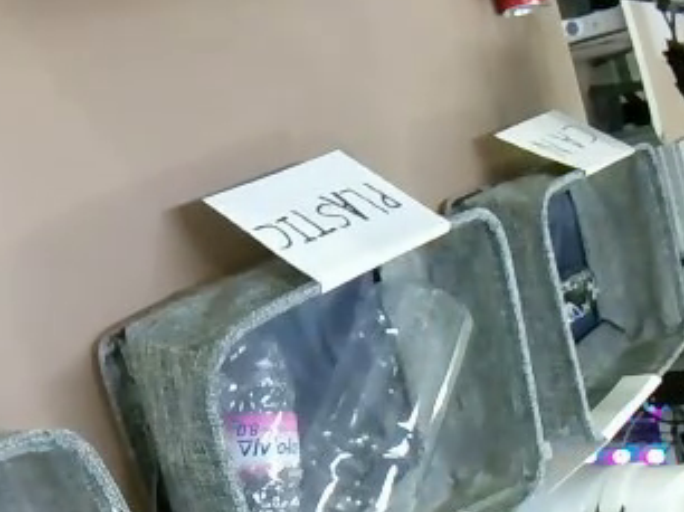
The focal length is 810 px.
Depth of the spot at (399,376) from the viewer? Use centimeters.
60.6cm
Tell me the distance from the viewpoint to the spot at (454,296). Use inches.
23.5in
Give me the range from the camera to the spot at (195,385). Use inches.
14.7in
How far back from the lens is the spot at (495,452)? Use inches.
24.1in
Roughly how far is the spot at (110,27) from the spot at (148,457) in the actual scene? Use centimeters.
25.4cm
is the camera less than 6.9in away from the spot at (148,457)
no
